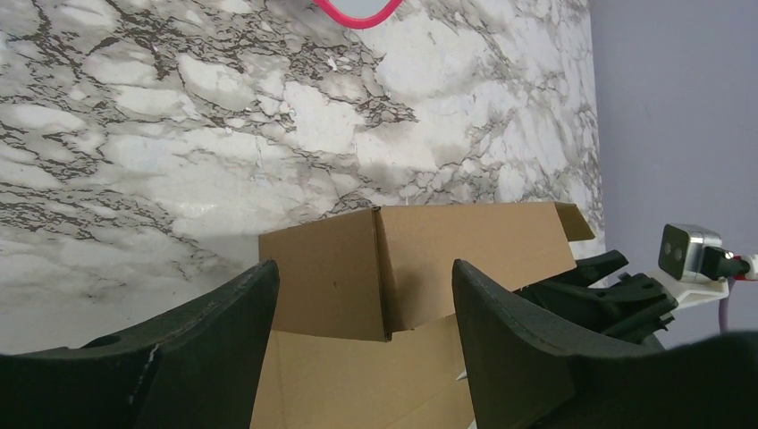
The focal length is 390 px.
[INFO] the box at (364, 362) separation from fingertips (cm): 13.5
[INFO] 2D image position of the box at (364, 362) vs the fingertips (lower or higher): lower
